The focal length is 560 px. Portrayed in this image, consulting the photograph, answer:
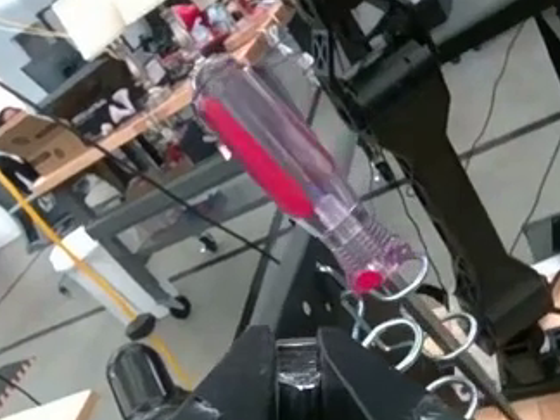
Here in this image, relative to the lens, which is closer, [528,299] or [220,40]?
[528,299]

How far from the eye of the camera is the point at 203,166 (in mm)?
2211

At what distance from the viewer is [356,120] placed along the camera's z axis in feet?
1.515

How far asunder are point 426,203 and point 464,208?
3.3cm

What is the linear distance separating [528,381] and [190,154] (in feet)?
6.153

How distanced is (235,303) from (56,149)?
110.5cm

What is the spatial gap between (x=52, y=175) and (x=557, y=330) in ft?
7.373

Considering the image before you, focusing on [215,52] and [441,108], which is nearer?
[441,108]

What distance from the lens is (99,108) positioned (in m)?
2.256

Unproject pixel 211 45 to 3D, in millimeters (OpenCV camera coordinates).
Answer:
(-254, -596, 2087)

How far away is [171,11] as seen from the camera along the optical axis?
2.046 m

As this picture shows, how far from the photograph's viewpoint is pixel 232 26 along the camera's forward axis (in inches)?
85.48

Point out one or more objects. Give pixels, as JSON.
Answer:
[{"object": "red-handled screwdriver", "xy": [289, 163]}]

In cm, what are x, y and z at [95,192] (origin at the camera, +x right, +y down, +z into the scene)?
(-86.3, -7.9, 258.9)

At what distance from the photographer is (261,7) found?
222.1 centimetres

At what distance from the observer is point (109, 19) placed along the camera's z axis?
1.886 meters

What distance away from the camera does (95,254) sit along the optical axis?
2749 millimetres

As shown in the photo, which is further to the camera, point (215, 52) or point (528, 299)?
point (215, 52)
